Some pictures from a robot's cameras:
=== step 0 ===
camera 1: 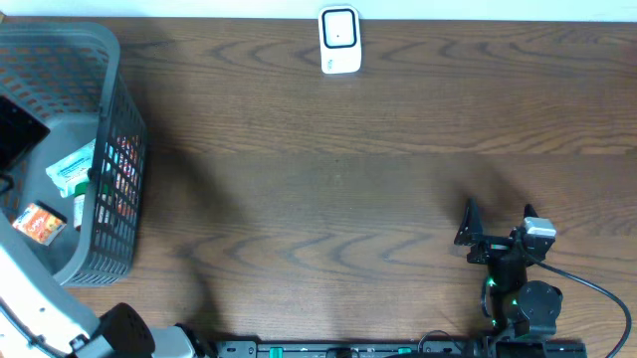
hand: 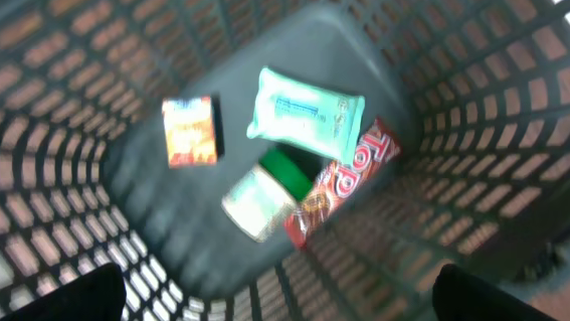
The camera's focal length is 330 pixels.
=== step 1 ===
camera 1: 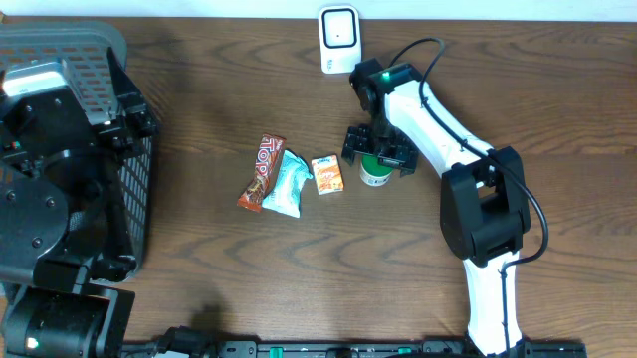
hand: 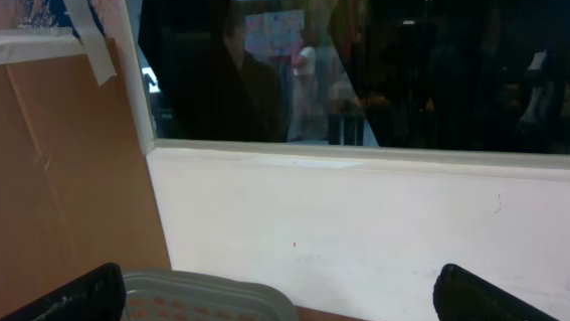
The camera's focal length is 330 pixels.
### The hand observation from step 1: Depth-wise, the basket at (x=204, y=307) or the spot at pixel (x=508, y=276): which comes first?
the basket at (x=204, y=307)

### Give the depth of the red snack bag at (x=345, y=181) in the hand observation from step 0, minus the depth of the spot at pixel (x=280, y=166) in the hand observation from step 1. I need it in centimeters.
-26 cm

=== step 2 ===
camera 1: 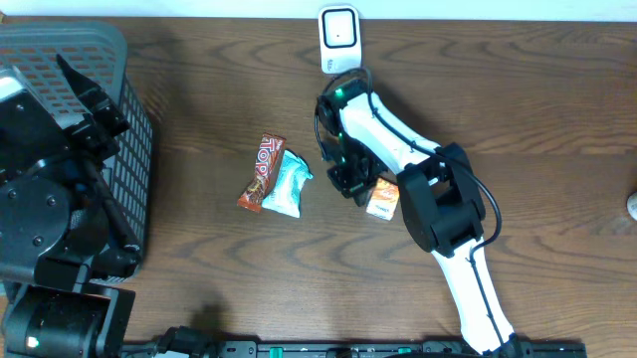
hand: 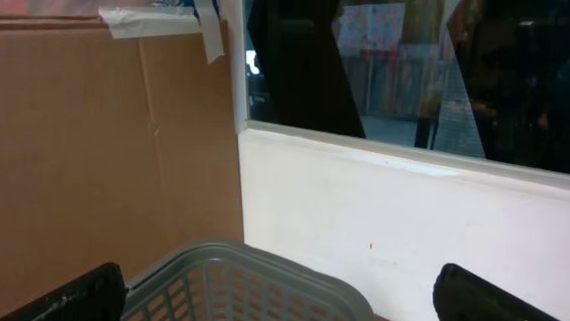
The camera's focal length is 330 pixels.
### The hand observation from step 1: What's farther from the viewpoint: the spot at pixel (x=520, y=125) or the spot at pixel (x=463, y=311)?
the spot at pixel (x=520, y=125)

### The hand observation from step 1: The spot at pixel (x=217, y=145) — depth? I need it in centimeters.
~72 cm

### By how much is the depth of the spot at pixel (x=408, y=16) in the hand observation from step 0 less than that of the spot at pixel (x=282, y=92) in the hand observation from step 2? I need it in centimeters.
42 cm

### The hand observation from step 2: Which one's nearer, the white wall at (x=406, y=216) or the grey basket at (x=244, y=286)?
the grey basket

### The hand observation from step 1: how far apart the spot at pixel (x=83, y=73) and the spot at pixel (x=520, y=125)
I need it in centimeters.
~76 cm

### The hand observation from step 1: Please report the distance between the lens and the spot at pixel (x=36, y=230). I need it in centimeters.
~52 cm

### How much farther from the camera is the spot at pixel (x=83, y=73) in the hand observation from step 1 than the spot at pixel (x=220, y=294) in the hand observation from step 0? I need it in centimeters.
20 cm

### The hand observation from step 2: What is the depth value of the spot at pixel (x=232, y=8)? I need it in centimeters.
~70 cm

